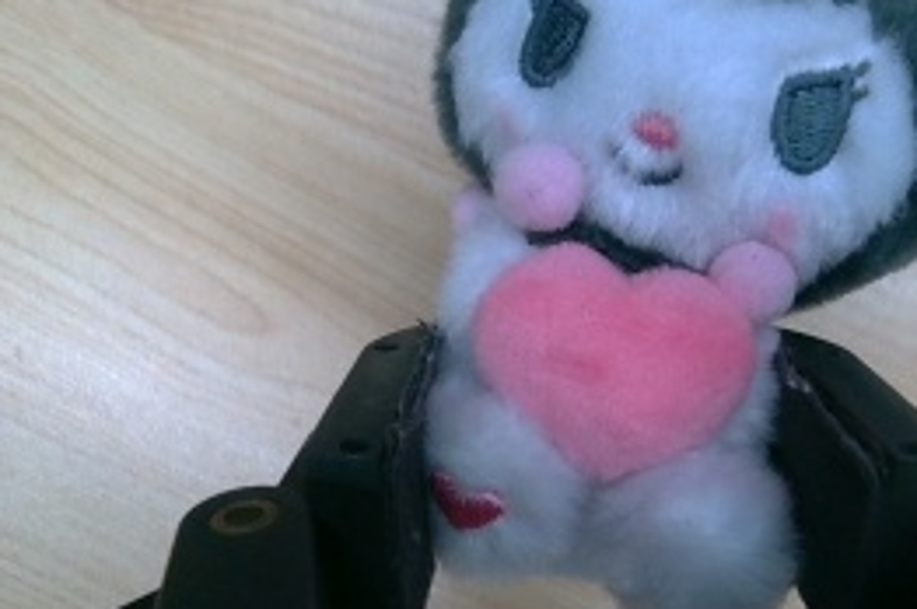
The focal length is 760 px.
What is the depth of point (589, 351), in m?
0.072
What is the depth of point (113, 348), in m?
0.166
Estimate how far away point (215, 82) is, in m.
0.166
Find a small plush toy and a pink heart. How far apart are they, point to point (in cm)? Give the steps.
Small plush toy: pixel (715, 99), depth: about 7.2 cm
Pink heart: pixel (614, 351), depth: about 7.2 cm
Offset across the image: about 2.6 cm
Depth offset = 7.2 - 7.2 = 0.0 cm
Straight-line distance = sqrt(offset across the image^2 + depth offset^2) = sqrt(2.6^2 + 0.0^2) = 2.6 cm
